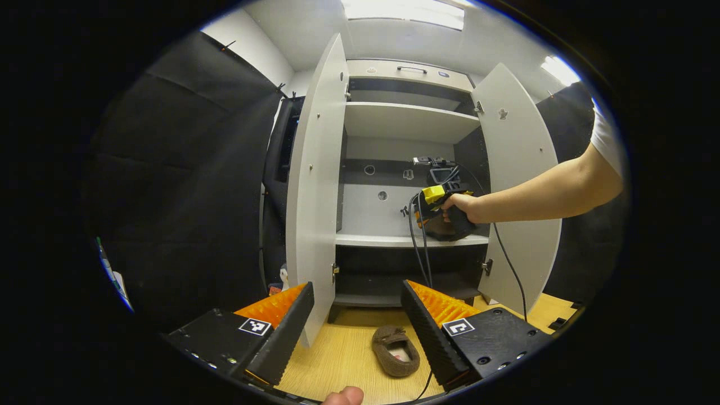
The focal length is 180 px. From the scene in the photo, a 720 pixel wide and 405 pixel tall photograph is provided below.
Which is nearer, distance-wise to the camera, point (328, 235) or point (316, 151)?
point (316, 151)

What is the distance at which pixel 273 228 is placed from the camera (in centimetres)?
93.3

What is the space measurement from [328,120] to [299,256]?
278 millimetres

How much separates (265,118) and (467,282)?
1.396 meters

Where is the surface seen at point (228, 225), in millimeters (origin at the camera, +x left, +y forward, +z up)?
(626, 693, -110)

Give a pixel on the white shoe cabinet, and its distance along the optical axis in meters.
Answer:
(408,121), 0.557 meters

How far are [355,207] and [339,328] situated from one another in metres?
0.520

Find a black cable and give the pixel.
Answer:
[415,247]

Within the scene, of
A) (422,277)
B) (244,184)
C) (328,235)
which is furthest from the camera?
(244,184)

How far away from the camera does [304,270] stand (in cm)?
22.9

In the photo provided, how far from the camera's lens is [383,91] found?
1.907 ft

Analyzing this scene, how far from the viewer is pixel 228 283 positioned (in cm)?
65.4

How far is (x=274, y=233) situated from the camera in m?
0.933

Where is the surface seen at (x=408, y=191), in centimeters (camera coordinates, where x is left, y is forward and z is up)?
(-20.5, 72.4, 6.4)

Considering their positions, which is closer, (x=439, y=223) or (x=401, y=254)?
(x=439, y=223)

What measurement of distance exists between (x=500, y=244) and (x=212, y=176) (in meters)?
1.086

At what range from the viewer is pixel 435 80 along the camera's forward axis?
1.552 feet

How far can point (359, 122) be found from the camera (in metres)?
0.604

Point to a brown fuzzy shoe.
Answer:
(396,351)

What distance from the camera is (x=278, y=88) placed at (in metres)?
0.948
